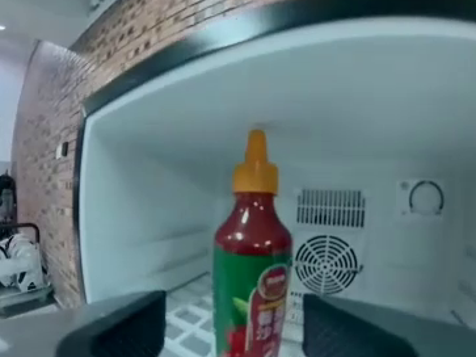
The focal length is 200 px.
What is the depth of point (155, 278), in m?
0.22
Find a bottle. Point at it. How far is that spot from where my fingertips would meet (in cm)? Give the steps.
Where the fingertips would meet: at (217, 294), depth ~ 10.7 cm
Bottle: at (251, 263), depth ~ 11.3 cm
Ahead = object depth - fingertip depth = 11.3 - 10.7 = 0.6 cm
Right of the fingertips ~ 2.0 cm
Down from the fingertips ~ -1.7 cm
Total distance = sqrt(ahead**2 + right**2 + down**2) = sqrt(0.6**2 + 2.0**2 + (-1.7)**2) = 2.7 cm
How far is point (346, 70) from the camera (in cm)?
7.0
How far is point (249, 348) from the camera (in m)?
0.12
